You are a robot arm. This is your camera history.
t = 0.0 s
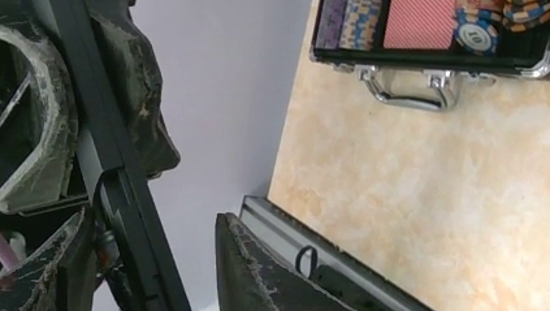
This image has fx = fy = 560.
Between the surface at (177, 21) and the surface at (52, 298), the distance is 0.67 m.
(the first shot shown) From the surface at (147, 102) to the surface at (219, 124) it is 0.67 m.
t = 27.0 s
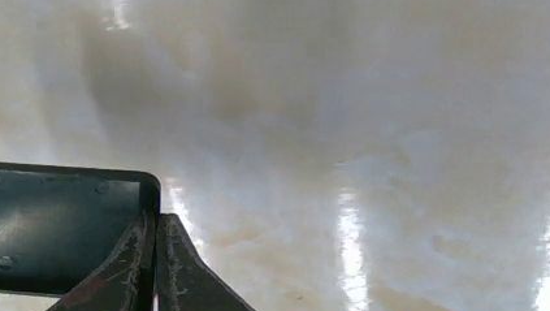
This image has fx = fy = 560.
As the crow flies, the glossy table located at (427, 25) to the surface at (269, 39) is 0.04 m.
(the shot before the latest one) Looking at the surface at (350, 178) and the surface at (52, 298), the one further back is the surface at (350, 178).
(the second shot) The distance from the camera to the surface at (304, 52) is 0.14 m.
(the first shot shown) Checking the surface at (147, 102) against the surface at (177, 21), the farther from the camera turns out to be the surface at (177, 21).
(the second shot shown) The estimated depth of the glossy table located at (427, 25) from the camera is 0.13 m.
